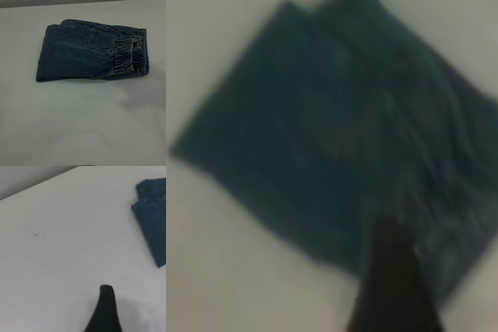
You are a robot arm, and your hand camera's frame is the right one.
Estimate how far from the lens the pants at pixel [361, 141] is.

About 58.1 centimetres

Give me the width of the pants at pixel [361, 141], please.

About 27.2 centimetres

